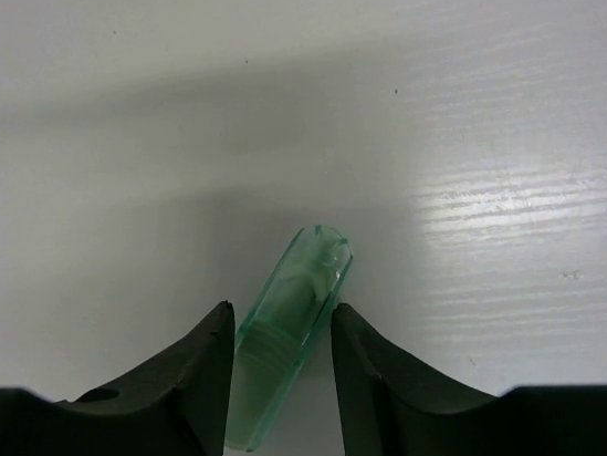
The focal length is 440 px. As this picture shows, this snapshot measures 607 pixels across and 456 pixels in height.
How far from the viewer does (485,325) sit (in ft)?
0.467

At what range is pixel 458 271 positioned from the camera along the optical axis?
0.465 ft

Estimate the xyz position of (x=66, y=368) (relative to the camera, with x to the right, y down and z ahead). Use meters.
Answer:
(-0.094, 0.055, 0.167)

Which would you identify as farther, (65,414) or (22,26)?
(22,26)

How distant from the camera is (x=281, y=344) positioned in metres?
0.133

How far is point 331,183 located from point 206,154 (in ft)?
0.144

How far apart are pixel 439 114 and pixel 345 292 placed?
0.065 metres

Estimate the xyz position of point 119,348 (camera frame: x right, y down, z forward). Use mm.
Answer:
(-70, 46, 162)

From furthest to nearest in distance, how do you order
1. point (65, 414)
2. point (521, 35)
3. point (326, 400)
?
point (326, 400) > point (521, 35) > point (65, 414)

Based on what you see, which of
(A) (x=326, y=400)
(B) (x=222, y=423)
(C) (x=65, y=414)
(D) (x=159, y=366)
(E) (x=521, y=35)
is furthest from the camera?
(A) (x=326, y=400)

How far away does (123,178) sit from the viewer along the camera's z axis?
155 mm

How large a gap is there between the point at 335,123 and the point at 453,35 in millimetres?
44

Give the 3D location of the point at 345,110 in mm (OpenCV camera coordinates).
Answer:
(13, -38, 142)

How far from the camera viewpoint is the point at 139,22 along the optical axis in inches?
5.83

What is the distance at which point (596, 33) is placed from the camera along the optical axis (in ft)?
0.426

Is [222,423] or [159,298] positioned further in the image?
[159,298]

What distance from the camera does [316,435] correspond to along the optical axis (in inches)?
6.09

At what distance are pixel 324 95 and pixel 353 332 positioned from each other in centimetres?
7.6

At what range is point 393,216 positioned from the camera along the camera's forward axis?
0.143 m

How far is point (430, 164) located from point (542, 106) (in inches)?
1.42

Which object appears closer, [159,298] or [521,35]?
[521,35]

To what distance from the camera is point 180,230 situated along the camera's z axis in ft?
0.504

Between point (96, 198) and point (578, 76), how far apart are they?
16.2 centimetres
